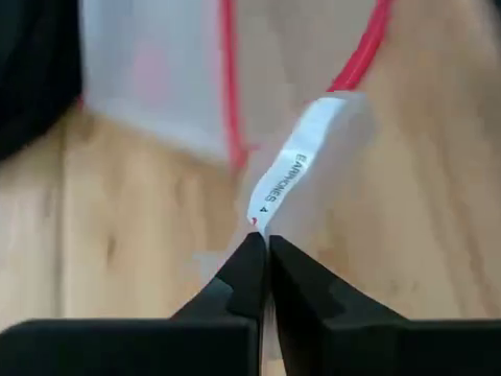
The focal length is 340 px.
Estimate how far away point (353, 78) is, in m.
0.252
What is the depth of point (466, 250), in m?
0.197
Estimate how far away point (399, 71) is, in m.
0.242
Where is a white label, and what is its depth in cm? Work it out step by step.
Position in the image: (302, 168)
Edges: (279, 152), (308, 170)
Size in pixels = √((308 − 279)² + (170 − 152)²) = 34 px
Physical size ≈ 1.2 cm
Distance from the camera = focal length × physical size / size in pixels = 340 × 1.2 / 34 = 12.0 cm
